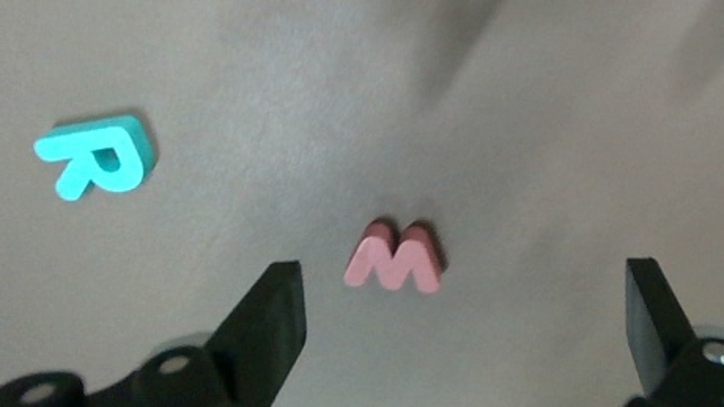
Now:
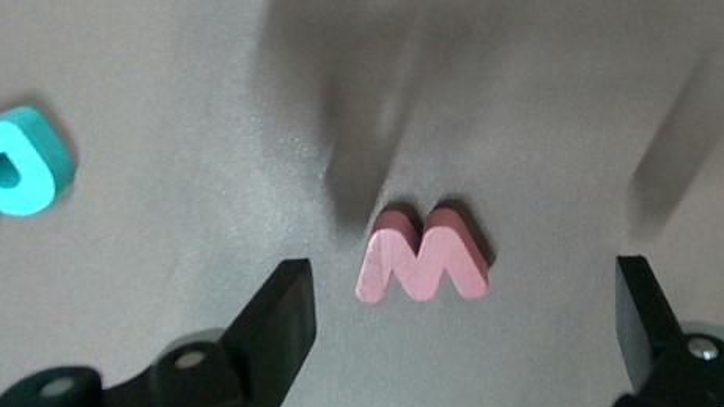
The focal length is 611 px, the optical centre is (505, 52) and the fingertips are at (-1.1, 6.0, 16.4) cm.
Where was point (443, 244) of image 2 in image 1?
[412, 252]
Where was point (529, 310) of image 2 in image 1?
[468, 306]
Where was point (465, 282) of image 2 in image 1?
[423, 280]
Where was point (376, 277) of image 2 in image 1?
[361, 269]
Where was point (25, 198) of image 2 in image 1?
[122, 179]
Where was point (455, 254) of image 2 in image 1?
[420, 260]
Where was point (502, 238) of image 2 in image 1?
[456, 252]
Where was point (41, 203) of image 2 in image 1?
[133, 183]
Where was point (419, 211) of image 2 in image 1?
[399, 227]
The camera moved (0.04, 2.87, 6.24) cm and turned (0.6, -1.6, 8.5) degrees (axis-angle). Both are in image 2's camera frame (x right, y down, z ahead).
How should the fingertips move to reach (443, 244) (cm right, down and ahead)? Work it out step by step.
Match in image 1: (412, 252)
Lens distortion: small
With the camera's turn undone = (412, 252) rotated by (-0.6, 1.6, -8.5) degrees = (460, 269)
Shift in y = 269 - 244 = 25 px
Pixels from centre = 269 - 52 = 217 px
Depth = (focal length · move down - pixels from centre · move ahead) / shift = (611 · 2.87 - 217 · 6.24) / 25 = (1753.57 - 1354.08) / 25 = 399.49 / 25 = 16.0 cm
Right of the camera = (x - centre x) · depth / focal length = (443 - 505) · 16.0 / 611 = -1.6 cm
Down from the camera = (y - centre y) · depth / focal length = (244 - 52) · 16.0 / 611 = 5.0 cm
Offset = (right, down, depth) - fingertips = (-1.6, 5.0, 16.0) - (-1.1, 6.0, 16.4) = (-0.5, -1.0, -0.4) cm
Would the fingertips close on that exact spot? yes
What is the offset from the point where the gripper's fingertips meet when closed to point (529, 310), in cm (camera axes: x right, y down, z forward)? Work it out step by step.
Match in image 1: (468, 306)
Lens distortion: small
With the camera's turn undone = (468, 306) rotated by (-0.6, 1.6, -8.5) degrees = (523, 315)
Shift in x = 523 - 529 = -6 px, too small to triangulate
Depth ≈ 17.7 cm
Right of the camera = (x - centre x) · depth / focal length = (529 - 505) · 17.7 / 611 = 0.7 cm
Down from the camera = (y - centre y) · depth / focal length = (310 - 52) · 17.7 / 611 = 7.5 cm
Offset = (right, down, depth) - fingertips = (0.7, 7.5, 17.7) - (-1.1, 6.0, 16.4) = (1.8, 1.5, 1.3) cm
Would the fingertips close on that exact spot? maybe
